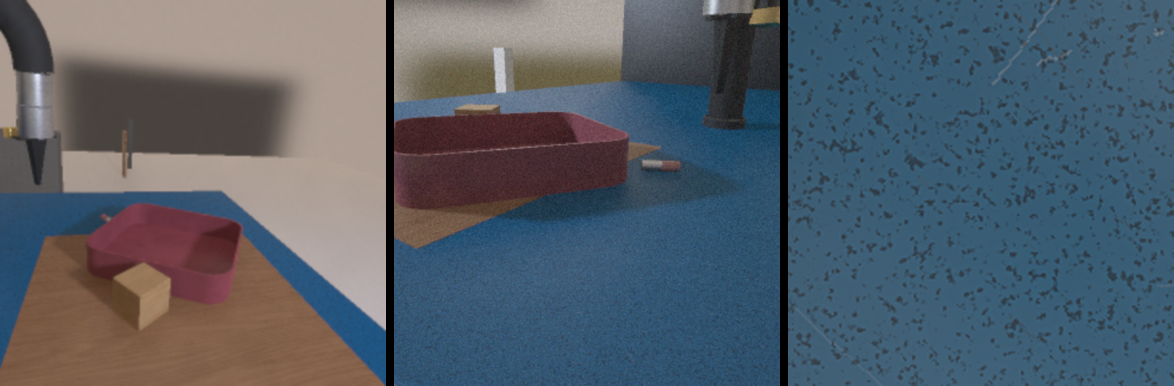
depth of pixel (1153,98)
(Unit: m) Number only.
0.181
How far off is pixel (884,296) from whoever took this picture, in m? Number only.
0.192
depth from camera for pixel (861,85)
(Unit: m) Number only.
0.189
